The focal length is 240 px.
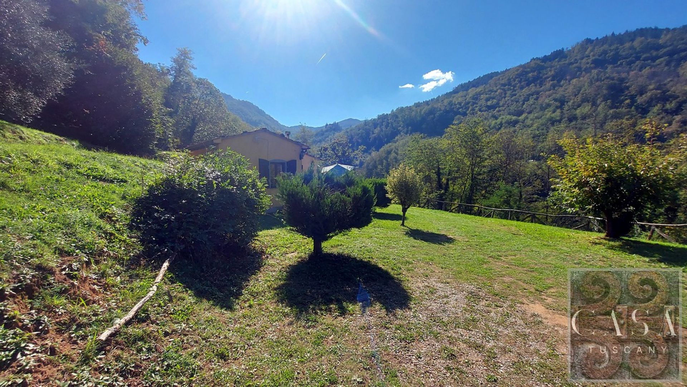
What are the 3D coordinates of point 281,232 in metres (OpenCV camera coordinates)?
(-2.33, 1.45, 9.09)

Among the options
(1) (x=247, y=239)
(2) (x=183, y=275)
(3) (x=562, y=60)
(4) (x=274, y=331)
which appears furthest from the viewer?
(3) (x=562, y=60)

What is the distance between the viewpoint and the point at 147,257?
424cm

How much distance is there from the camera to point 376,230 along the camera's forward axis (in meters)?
11.1

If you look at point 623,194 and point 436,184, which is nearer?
point 623,194

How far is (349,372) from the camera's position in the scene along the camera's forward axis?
111 inches

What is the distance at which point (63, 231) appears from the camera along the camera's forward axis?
3516 millimetres

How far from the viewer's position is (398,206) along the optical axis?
23422 mm

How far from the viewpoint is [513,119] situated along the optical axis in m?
45.6

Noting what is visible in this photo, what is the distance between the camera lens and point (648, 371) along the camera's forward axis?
9.20 ft

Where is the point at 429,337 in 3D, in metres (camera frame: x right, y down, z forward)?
(1.23, 2.06, 3.48)

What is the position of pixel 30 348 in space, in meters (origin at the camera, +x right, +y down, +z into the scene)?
(-2.68, 1.33, 2.08)

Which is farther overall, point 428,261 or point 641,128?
point 641,128

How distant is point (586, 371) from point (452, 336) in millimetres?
1437

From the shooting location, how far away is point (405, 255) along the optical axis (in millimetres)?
7336

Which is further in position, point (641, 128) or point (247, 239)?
point (641, 128)

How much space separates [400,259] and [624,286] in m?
4.31

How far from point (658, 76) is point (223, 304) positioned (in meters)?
60.3

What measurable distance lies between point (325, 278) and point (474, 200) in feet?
91.0

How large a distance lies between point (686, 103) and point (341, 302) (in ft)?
149

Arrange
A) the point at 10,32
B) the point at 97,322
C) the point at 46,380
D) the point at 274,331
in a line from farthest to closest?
the point at 10,32 > the point at 274,331 > the point at 97,322 > the point at 46,380

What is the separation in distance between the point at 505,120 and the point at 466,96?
80.7ft

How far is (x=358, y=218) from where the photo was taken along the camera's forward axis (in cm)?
655
